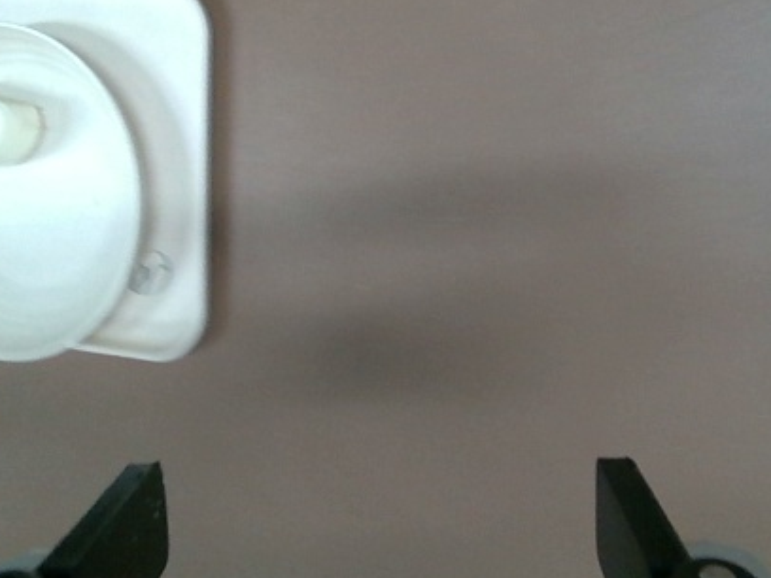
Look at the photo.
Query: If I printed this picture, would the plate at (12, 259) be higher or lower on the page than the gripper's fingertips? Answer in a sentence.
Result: The plate at (12, 259) is higher in the picture.
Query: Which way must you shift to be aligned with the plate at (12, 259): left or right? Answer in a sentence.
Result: With the gripper as reference, the plate at (12, 259) sits to the left.
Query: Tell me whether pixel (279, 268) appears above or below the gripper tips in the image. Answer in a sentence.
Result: In the image, pixel (279, 268) is above the gripper tips.
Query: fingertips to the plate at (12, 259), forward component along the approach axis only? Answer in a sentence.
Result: The forward offset of the plate at (12, 259) from the gripper's fingertips along the tool axis is 293 millimetres.
